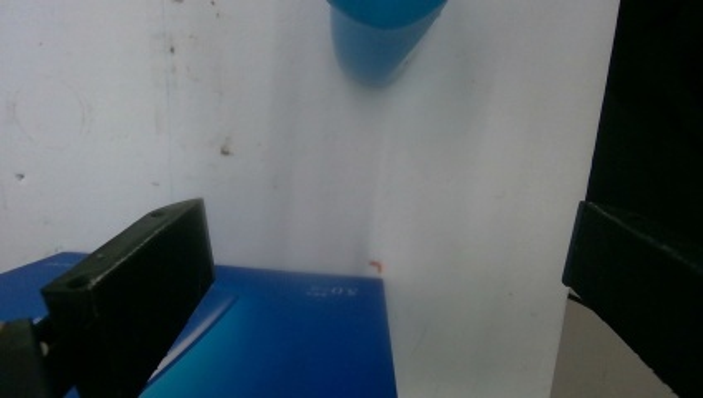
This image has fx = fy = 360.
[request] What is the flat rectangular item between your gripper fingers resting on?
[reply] The white surface
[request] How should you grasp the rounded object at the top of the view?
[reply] Grip its sides gently, without squeezing hard
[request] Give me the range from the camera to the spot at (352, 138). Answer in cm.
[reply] roughly 24.9 cm
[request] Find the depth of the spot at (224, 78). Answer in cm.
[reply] roughly 24.4 cm
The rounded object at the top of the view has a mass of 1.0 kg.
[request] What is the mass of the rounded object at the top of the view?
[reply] 1.0 kg
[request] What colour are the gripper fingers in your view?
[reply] The gripper fingers are black.
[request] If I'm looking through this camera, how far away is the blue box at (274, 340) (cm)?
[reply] roughly 18.3 cm
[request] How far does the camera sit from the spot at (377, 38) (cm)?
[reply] roughly 11.7 cm
